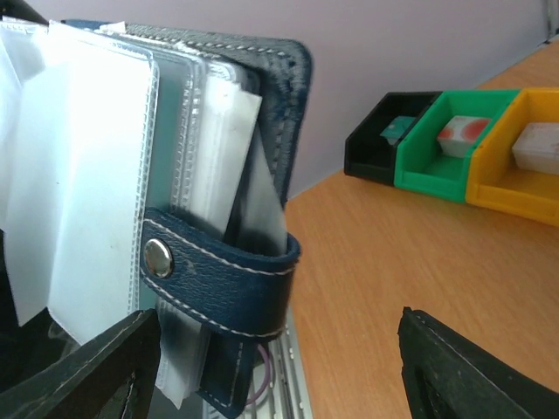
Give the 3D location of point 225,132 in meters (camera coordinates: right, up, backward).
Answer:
(-0.012, 0.018, -0.081)

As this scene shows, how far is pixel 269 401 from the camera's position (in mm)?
464

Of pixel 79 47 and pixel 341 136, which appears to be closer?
pixel 79 47

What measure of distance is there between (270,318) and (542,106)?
1.837 feet

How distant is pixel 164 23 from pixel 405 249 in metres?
0.553

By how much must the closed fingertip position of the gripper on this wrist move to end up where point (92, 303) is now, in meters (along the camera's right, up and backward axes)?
(-0.061, 0.002, -0.016)

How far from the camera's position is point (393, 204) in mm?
583

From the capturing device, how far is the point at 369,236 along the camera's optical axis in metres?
0.563

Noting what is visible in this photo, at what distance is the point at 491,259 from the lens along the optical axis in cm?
42.8

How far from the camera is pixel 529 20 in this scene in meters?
0.675

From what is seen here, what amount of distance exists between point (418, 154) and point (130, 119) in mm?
553

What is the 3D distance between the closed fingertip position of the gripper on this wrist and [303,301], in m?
0.472

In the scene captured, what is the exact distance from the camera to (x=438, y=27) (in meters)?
0.662

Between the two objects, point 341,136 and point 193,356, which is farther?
point 341,136

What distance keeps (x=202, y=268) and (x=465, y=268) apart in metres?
0.447

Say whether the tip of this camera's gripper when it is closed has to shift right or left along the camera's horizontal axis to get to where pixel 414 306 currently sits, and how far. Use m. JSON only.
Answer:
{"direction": "right", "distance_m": 0.178}

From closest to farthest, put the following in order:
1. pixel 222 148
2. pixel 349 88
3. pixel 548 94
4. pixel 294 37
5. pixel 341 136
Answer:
1. pixel 222 148
2. pixel 548 94
3. pixel 294 37
4. pixel 349 88
5. pixel 341 136

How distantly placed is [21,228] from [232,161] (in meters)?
0.089

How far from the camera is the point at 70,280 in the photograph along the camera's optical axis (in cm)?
11.7

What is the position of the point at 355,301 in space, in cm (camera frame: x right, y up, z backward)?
(11.4, -13.7, -49.6)

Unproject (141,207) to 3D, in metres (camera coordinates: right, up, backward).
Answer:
(-0.037, 0.000, -0.093)

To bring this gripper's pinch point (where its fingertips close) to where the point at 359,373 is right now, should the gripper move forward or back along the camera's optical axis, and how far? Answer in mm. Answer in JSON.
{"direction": "forward", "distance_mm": 329}

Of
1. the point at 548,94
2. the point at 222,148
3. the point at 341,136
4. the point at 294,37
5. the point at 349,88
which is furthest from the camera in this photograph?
the point at 341,136

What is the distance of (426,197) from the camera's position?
55.3 cm

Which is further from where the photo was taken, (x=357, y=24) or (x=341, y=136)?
(x=341, y=136)

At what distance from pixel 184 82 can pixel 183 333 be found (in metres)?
0.067

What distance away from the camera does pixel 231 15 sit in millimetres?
603
